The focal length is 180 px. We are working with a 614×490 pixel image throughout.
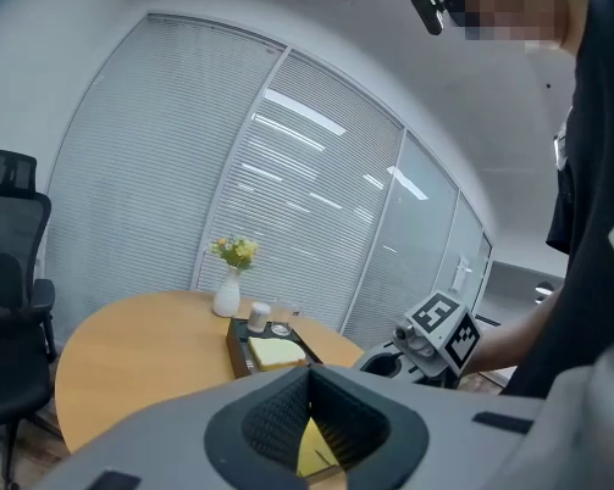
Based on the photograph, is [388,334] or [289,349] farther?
[388,334]

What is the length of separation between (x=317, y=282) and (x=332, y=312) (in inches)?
11.20

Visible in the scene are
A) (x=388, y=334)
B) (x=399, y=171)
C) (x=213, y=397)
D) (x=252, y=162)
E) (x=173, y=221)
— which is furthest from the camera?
(x=388, y=334)

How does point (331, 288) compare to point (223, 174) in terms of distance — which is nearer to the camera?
point (223, 174)

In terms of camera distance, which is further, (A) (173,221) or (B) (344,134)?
(B) (344,134)

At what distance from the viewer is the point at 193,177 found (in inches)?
34.41

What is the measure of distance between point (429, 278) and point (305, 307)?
1410 mm

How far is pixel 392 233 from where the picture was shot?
1.43 metres

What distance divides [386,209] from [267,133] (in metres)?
0.98

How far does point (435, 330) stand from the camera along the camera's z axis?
0.567 feet

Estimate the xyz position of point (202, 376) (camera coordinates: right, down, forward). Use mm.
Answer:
(-238, 290, 316)

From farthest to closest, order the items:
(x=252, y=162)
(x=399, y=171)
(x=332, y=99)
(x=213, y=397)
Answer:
(x=399, y=171)
(x=332, y=99)
(x=252, y=162)
(x=213, y=397)

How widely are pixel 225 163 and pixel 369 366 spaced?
1077 mm

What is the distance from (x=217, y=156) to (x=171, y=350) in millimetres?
946

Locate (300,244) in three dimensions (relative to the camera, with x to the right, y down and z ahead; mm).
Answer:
(-38, -4, 1136)

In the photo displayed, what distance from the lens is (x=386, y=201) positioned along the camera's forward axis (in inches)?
53.45

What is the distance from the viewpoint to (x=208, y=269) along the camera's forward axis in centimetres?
93.5

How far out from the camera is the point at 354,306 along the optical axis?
1356 mm

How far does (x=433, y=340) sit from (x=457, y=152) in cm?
265.5

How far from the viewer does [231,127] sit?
0.92 metres

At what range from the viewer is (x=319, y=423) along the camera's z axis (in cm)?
8.0

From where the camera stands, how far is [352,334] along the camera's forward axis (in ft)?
4.55

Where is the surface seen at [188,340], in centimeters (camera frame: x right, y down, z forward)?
(-33.6, 26.3, 42.0)
